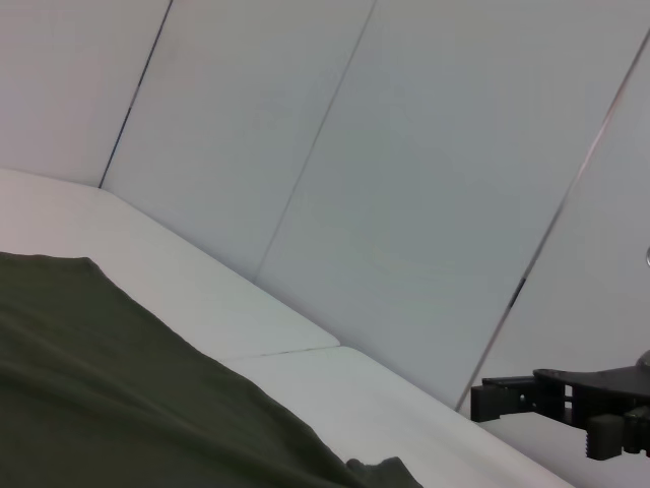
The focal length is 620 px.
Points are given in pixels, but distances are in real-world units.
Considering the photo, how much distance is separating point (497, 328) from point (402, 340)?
133mm

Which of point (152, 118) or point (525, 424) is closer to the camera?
point (525, 424)

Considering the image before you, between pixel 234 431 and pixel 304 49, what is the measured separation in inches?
26.37

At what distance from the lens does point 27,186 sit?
3.136 ft

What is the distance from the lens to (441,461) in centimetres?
65.3

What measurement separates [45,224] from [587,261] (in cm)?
70.0

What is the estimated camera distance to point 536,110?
81.6 cm

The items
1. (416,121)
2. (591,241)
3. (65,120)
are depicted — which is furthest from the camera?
(65,120)

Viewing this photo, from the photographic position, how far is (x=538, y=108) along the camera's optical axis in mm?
816

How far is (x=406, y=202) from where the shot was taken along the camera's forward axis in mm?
893

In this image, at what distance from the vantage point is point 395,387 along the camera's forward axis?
814 millimetres

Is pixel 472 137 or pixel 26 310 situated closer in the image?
pixel 26 310

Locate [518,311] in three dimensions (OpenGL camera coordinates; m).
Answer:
(0.262, -0.083, -0.814)

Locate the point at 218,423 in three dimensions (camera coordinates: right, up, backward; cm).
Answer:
(-8.1, -14.3, -50.6)

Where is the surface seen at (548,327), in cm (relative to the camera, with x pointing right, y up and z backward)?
(29.5, -10.2, -79.6)

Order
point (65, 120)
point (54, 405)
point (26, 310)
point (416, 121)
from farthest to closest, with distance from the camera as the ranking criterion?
point (65, 120)
point (416, 121)
point (26, 310)
point (54, 405)

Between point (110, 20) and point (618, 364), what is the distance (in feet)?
2.997

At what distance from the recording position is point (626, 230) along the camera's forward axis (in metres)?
0.762

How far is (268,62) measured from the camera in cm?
101.6

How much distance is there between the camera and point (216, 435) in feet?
1.579

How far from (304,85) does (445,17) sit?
0.775ft

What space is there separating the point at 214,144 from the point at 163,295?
38.0 centimetres

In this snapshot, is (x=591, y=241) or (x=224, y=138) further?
(x=224, y=138)
